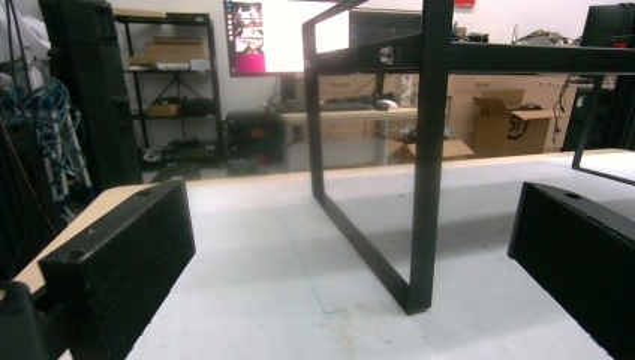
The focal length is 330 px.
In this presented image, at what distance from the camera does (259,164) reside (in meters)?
1.690

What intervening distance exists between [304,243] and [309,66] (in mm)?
166

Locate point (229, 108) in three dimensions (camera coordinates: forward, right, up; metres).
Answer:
(3.022, -0.818, 0.666)

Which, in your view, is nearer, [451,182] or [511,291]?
[511,291]

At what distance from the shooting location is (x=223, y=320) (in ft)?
0.629

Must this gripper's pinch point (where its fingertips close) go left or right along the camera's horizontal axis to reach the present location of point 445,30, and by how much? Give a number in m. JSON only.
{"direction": "right", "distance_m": 0.049}

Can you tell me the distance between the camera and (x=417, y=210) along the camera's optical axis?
173mm

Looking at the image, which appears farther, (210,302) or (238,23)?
(238,23)

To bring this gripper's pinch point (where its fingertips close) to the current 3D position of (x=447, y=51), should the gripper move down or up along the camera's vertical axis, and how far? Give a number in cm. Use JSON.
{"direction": "up", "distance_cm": 6.7}

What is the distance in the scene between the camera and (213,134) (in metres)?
3.074

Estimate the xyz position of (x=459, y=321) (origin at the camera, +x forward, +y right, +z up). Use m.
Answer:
(0.189, 0.083, -0.083)

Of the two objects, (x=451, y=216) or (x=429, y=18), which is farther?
(x=451, y=216)

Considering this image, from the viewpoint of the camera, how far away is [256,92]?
9.948 ft

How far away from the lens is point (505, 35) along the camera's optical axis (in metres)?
2.053

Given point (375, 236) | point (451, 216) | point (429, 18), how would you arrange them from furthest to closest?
point (451, 216)
point (375, 236)
point (429, 18)

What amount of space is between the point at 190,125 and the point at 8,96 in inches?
56.08

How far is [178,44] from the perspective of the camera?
2673 mm

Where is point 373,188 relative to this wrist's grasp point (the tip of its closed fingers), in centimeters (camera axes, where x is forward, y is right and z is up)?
(29.1, 6.0, -0.2)

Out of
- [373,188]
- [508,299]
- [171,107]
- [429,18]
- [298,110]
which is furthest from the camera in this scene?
[171,107]

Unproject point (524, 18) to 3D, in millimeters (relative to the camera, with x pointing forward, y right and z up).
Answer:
(2009, 1290, 1007)

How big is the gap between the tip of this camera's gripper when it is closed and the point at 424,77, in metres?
0.079

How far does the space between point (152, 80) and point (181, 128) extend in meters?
0.473

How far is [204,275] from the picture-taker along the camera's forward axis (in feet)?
0.767

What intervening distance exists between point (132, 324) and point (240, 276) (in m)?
0.174

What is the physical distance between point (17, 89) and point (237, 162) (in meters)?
1.180

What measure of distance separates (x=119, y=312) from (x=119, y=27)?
332.2 cm

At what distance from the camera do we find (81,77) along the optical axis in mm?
1825
